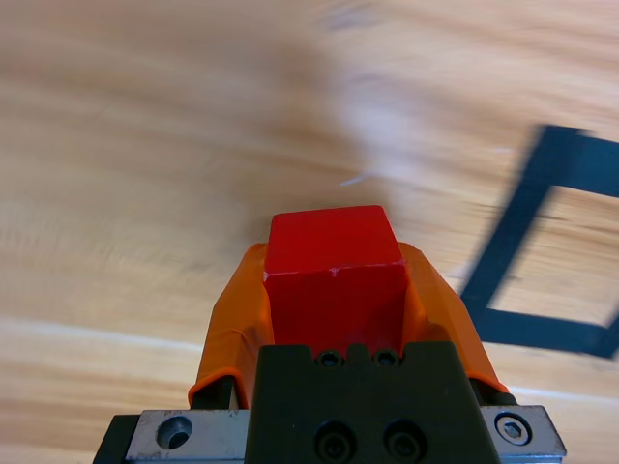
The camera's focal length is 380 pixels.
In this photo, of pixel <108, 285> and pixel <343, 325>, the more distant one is pixel <108, 285>.
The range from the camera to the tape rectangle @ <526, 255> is 16 cm.
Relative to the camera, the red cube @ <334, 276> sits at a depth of 11 cm.
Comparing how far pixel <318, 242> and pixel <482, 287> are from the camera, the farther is pixel <482, 287>.
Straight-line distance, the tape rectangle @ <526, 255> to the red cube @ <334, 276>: 10 cm.
